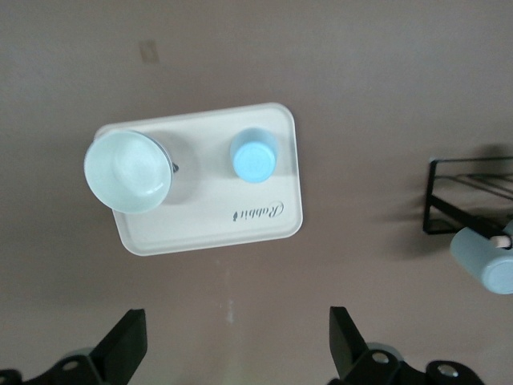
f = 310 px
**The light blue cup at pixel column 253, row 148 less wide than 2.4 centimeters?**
No.

